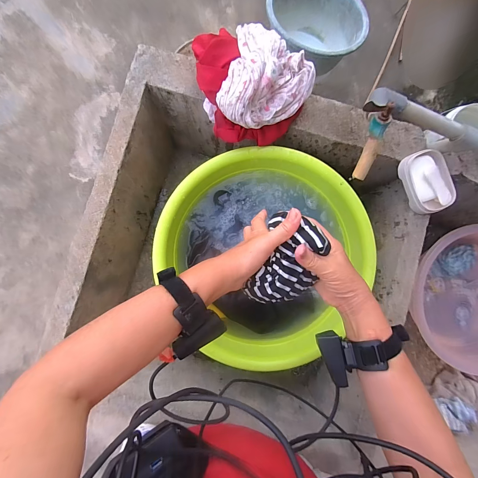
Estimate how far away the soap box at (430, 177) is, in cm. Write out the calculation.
Edges: (415, 152), (438, 212)
True size ~ 13.0 cm
Size in the image = sqrt((438 - 415)**2 + (212 - 152)**2) = 64 px
Focal length ~ 260 px
Distance from the camera = focal length * true size / size in the image = 260 * 13.0 / 64 = 52.8 cm
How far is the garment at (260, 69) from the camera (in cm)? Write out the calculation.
Edges: (274, 30), (246, 128)
True size ~ 17.7 cm
Size in the image = sqrt((274 - 246)**2 + (128 - 30)**2) = 102 px
Distance from the camera = focal length * true size / size in the image = 260 * 17.7 / 102 = 45.1 cm
